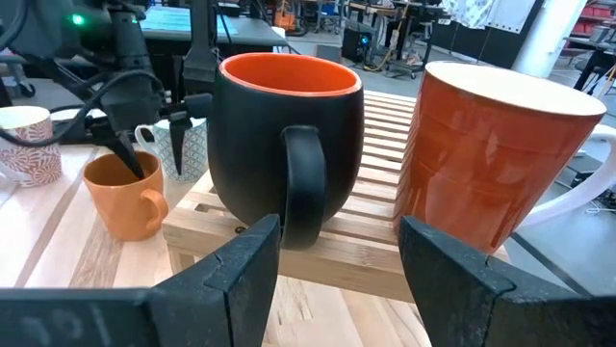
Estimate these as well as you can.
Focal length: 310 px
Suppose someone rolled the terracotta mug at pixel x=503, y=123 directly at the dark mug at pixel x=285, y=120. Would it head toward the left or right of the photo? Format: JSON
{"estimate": "left"}

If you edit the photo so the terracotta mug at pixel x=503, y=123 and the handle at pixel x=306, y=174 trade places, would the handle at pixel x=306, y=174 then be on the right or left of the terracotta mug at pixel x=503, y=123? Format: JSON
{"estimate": "right"}

